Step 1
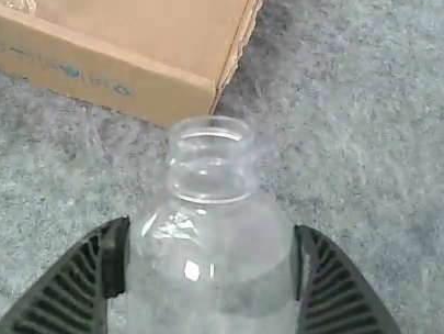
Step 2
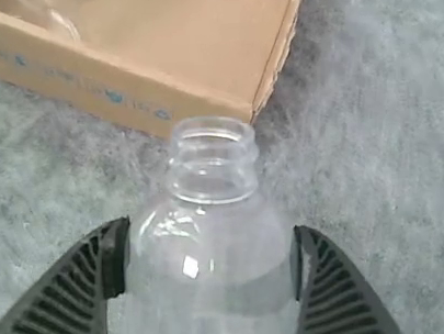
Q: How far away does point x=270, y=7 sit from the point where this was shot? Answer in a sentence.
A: Seen from the camera, point x=270, y=7 lies at a depth of 0.329m.
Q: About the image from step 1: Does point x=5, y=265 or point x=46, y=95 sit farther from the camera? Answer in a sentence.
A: Comparing how far point x=5, y=265 and point x=46, y=95 are from the camera, the farther is point x=46, y=95.
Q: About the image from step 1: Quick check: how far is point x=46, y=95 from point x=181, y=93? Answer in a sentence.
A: In the real scene, point x=46, y=95 and point x=181, y=93 are separated by 0.085m, point to point.
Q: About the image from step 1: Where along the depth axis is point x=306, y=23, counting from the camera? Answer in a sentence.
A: The z-distance from the camera to point x=306, y=23 is 0.304m.
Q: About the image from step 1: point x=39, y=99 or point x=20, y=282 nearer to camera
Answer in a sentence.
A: Between point x=39, y=99 and point x=20, y=282, the one more in the foreground is point x=20, y=282.
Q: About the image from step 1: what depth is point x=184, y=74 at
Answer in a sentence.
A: Looking through the camera, point x=184, y=74 is about 0.203m away.
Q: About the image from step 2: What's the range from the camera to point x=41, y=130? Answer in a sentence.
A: The camera is separated from point x=41, y=130 by 0.265m.
